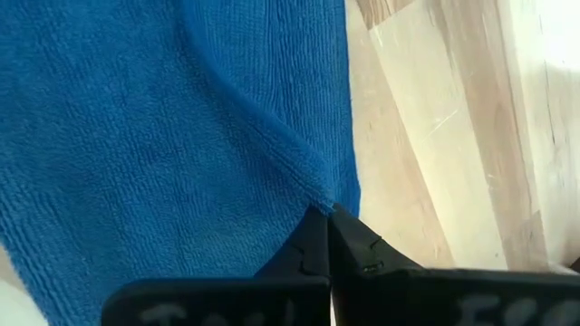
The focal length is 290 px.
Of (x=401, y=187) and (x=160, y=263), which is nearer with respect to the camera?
(x=160, y=263)

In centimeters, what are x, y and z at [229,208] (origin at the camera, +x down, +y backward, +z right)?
(2.0, -13.0, -2.7)

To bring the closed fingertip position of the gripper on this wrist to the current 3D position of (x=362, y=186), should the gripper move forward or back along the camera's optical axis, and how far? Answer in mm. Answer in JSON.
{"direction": "forward", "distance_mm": 52}

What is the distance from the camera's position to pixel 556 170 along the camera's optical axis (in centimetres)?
22.3

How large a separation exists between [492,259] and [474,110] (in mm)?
124

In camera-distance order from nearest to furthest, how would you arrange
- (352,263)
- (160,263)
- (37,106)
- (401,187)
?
(352,263) → (37,106) → (160,263) → (401,187)

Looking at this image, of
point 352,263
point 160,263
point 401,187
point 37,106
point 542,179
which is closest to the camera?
point 352,263

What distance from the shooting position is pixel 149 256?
0.397 ft

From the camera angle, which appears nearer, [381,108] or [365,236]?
[365,236]

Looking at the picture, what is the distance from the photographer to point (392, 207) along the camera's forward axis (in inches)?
6.81

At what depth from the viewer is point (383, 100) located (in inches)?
5.95

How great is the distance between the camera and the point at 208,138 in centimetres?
12.0

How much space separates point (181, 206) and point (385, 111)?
0.360 feet

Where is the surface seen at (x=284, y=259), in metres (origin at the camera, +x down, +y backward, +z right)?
(0.021, -0.065, -0.001)

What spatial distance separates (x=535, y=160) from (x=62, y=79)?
0.913ft

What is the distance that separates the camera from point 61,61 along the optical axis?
0.095 m

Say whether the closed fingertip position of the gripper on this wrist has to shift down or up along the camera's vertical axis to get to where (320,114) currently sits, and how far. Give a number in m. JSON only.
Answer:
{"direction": "up", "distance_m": 0.041}

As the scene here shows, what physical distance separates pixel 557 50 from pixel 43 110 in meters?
0.275

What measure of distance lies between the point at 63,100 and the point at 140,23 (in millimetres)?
37

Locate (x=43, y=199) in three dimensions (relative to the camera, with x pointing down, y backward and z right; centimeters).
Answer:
(1.2, -10.3, -8.8)

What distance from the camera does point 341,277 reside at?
79mm

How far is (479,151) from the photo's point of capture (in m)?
0.187

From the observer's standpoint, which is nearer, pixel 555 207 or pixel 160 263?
pixel 160 263

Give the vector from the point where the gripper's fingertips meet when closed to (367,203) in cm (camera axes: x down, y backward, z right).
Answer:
(0.3, -5.6, 3.3)

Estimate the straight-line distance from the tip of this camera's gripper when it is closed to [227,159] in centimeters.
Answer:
4.5

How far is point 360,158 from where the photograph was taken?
156 millimetres
